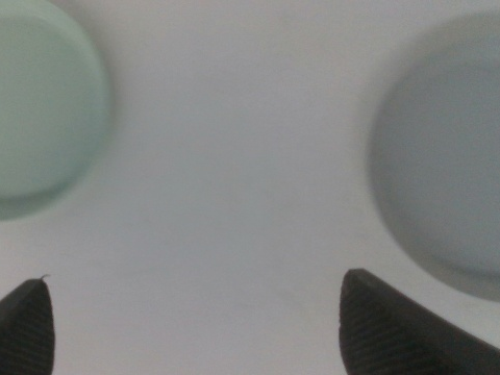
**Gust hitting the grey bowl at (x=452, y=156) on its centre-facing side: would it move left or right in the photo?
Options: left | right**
right

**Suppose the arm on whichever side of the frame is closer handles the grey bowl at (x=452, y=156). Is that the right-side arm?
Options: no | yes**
yes

